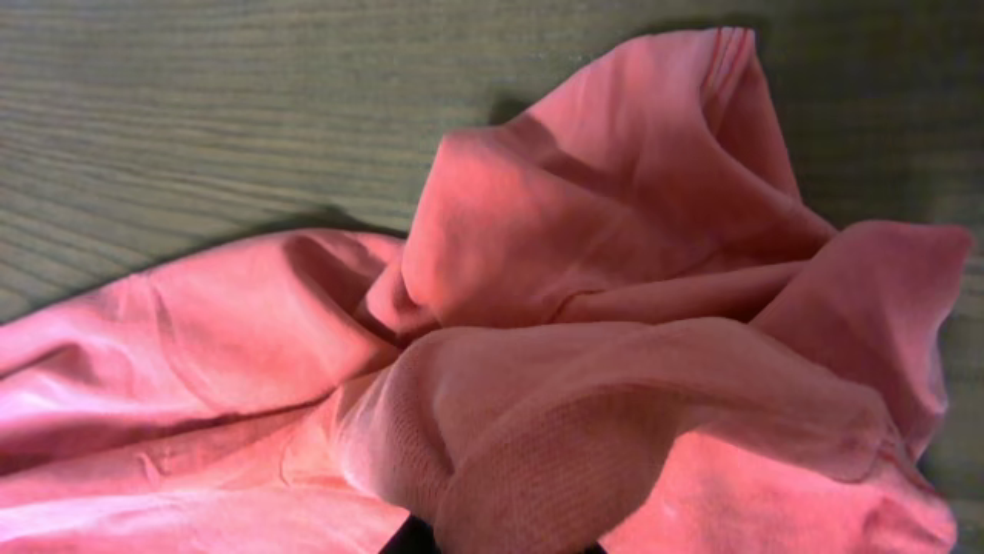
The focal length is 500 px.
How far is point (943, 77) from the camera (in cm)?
14.2
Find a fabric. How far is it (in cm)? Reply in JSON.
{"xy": [595, 310], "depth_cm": 15.4}
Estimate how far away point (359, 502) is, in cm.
20.6
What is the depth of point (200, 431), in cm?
23.0
